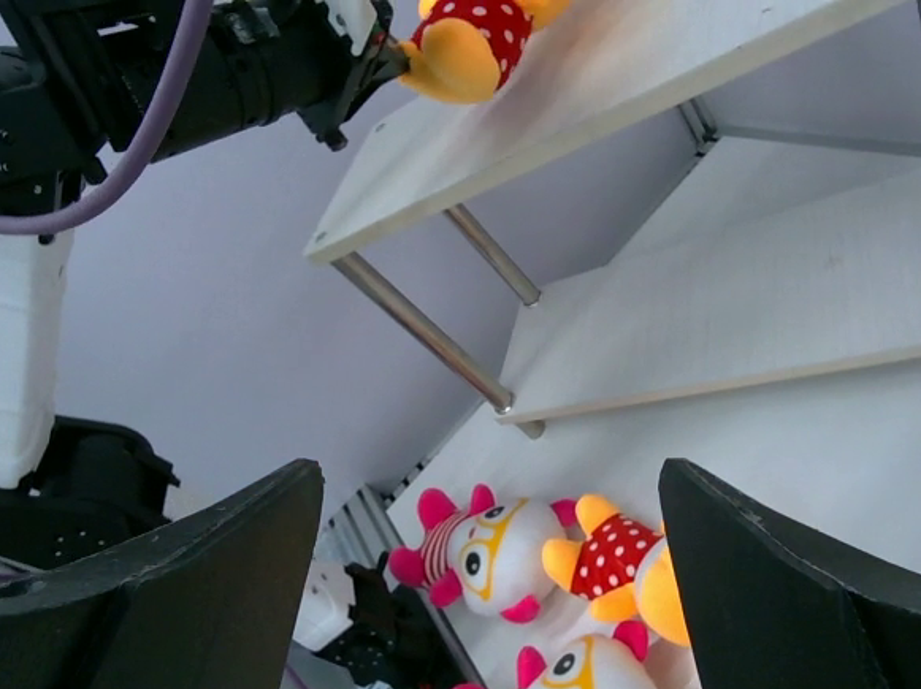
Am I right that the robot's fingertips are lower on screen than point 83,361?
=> yes
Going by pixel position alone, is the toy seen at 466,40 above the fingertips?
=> yes
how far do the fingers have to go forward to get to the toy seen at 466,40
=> 13.8 inches
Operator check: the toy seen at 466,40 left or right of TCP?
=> left
